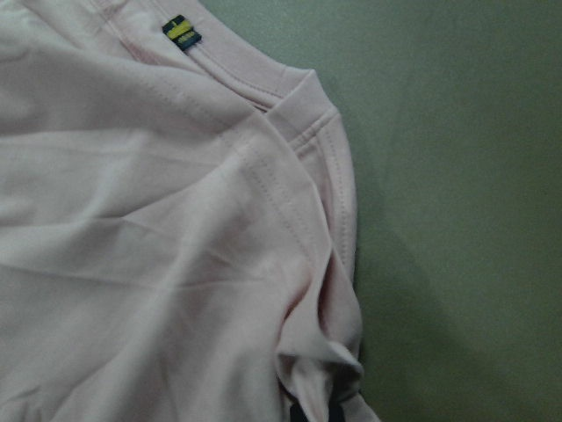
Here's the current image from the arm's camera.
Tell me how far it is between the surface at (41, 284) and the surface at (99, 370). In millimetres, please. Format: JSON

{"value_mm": 43}

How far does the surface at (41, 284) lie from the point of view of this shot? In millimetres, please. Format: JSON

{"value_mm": 169}

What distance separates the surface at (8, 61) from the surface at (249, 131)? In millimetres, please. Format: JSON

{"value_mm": 106}

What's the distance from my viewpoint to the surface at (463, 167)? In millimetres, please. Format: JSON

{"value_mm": 166}

